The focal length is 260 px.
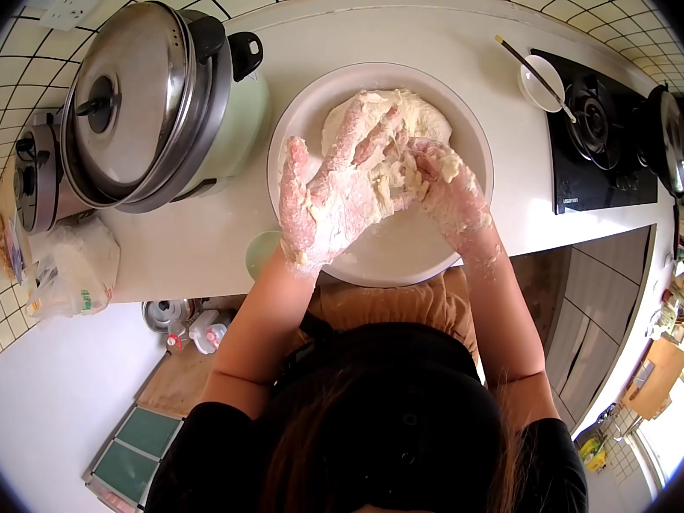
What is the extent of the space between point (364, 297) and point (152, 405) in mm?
1235

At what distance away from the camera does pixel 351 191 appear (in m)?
0.24

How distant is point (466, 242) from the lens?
0.25 meters

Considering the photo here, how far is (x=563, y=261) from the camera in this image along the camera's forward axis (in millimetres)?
1122

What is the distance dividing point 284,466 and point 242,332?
17.6cm

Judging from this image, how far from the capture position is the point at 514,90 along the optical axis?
378 mm

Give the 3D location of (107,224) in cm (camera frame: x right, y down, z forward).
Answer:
(-64.6, -8.7, 50.6)

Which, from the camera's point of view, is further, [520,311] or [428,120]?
[428,120]

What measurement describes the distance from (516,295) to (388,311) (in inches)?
7.00

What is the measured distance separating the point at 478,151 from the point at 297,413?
411 millimetres

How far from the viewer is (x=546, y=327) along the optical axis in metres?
1.31

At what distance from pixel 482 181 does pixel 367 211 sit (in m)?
0.23

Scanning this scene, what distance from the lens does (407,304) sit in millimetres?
365

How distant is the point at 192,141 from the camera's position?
237 mm

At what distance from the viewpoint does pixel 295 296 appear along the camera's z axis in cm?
27.2

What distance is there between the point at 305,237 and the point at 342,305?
0.612ft

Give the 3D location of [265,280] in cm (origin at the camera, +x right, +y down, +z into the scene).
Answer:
(-8.0, 2.6, 26.9)

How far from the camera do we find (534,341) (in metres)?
0.26

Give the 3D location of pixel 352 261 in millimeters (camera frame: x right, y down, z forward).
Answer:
(18, 8, 446)
